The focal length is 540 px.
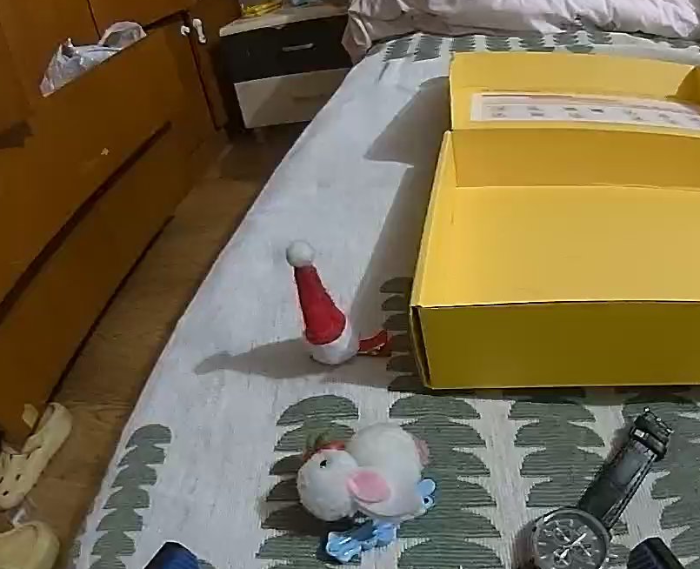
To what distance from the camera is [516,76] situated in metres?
0.632

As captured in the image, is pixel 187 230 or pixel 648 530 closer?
pixel 648 530

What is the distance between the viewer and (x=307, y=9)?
1.489 meters

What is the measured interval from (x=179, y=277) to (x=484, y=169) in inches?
37.62

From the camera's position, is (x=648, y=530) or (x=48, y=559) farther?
(x=48, y=559)

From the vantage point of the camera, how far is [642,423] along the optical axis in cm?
23.4

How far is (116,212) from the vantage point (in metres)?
1.070

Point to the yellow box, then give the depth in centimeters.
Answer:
(618,246), 35.1 centimeters

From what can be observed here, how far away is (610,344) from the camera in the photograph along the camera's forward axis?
235 mm

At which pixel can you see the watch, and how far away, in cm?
(566,546), 19.6 cm

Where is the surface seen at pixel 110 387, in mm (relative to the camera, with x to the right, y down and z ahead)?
(-489, 188, 1003)

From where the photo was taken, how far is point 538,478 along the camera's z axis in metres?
0.231

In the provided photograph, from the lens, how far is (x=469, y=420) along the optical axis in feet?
0.859

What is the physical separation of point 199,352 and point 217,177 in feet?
4.558

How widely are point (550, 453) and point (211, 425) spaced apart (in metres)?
0.190

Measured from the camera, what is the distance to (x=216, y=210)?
1.479 metres

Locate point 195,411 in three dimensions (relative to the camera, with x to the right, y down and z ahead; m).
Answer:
(-0.097, 0.075, 0.316)

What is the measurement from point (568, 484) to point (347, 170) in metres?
0.371
